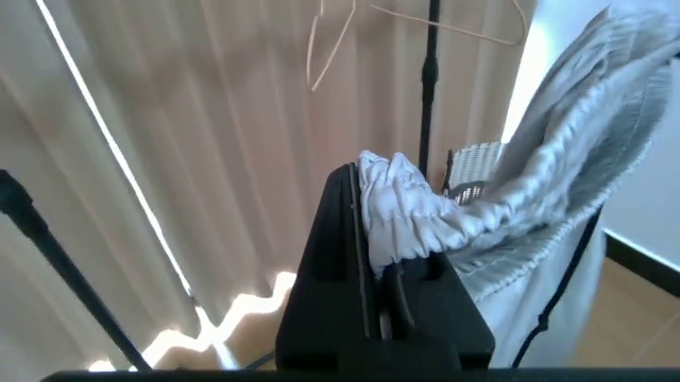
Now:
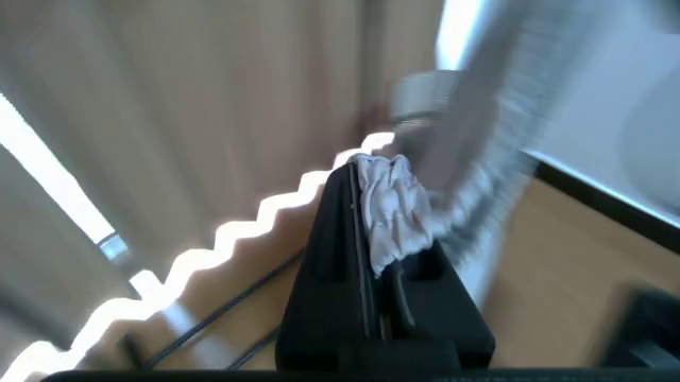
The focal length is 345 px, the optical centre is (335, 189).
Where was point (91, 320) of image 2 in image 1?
[156, 341]
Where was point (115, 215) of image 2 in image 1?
[188, 248]
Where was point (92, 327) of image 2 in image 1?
[155, 348]
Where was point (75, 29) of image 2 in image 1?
[192, 98]
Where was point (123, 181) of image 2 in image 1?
[203, 221]
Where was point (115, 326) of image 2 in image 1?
[172, 353]
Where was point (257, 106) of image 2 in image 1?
[324, 166]
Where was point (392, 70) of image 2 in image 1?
[454, 141]
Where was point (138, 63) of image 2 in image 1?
[232, 125]
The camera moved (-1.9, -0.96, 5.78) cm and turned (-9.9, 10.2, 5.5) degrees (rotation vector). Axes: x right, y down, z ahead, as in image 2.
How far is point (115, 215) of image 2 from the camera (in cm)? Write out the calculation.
In image 1: (188, 248)
Lens distortion: small
Without the rotation = (188, 248) rotated by (9.9, -10.2, -5.5) degrees = (117, 208)
Parallax in y = 208 - 215 = -7 px, too small to triangulate
Depth by eye ≈ 83.8 cm
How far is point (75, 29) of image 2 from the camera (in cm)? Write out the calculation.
In image 1: (192, 98)
Lens distortion: small
Without the rotation = (192, 98) rotated by (9.9, -10.2, -5.5) degrees = (88, 37)
Parallax in x = 88 - 75 = 13 px
Pixels from centre = 88 - 335 = -247 px
Depth = (focal length · move right - pixels from centre · move ahead) / parallax = (345 · (-1.9) - (-247) · 5.78) / 13 = (-655.5 - (-1427.66)) / 13 = 772.16 / 13 = 59.4 cm
